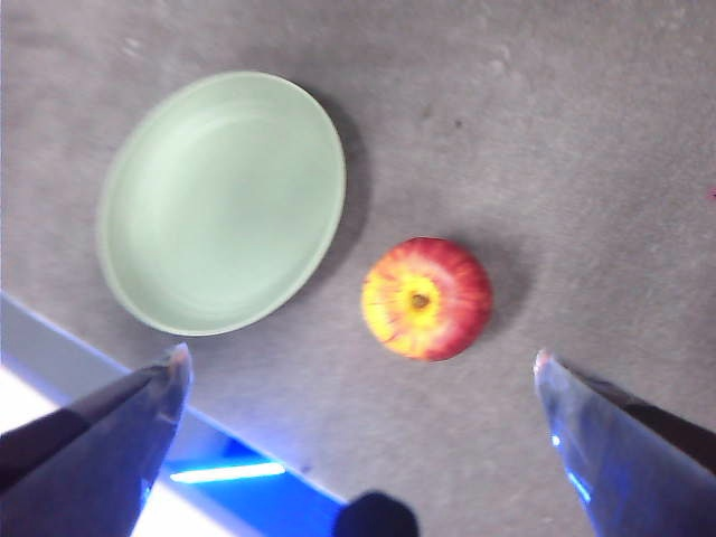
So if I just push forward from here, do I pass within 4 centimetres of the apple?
nope
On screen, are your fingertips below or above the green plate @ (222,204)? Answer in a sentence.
In the image, the fingertips are below the green plate @ (222,204).
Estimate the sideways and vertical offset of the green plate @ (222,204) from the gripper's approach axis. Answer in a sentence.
Move the gripper 11.2 centimetres left and 2.4 centimetres down.
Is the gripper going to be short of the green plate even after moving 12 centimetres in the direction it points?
yep
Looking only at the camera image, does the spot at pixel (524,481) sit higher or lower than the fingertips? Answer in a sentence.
In the camera image, the spot at pixel (524,481) appears lower than the fingertips.
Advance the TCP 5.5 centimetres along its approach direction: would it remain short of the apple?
yep
